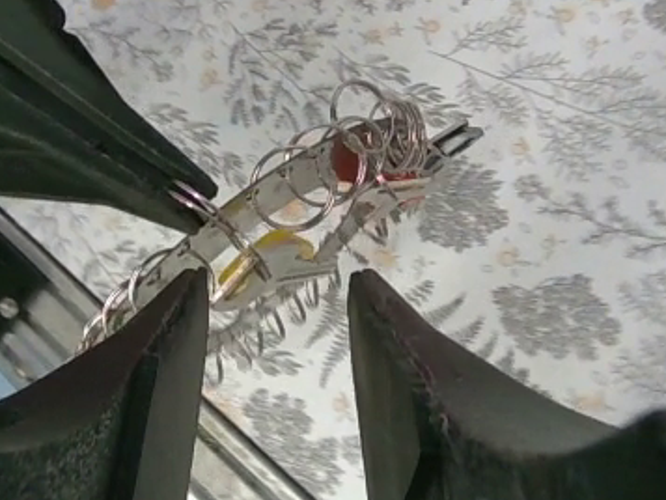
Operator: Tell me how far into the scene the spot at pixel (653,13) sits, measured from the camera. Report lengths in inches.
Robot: 18.6 inches
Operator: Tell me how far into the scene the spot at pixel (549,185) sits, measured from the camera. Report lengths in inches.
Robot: 18.7 inches
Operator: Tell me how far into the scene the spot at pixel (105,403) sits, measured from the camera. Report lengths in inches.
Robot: 3.2 inches
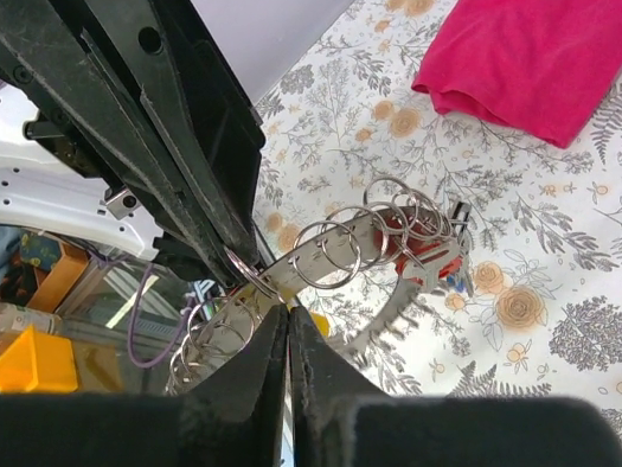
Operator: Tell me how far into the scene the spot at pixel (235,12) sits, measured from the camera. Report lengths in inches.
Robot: 28.1 inches
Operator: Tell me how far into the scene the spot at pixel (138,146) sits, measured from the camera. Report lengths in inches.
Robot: 5.8 inches
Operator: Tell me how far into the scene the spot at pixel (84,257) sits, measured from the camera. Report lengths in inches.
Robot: 33.5 inches
